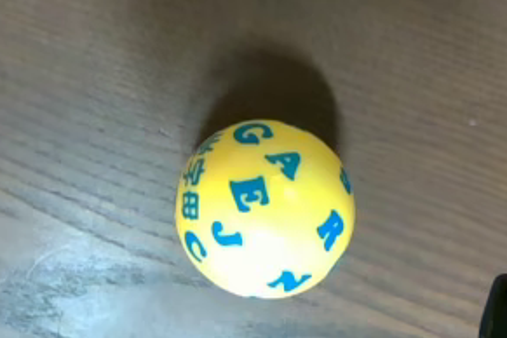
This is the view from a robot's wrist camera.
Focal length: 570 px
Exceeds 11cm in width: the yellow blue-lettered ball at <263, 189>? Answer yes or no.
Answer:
No
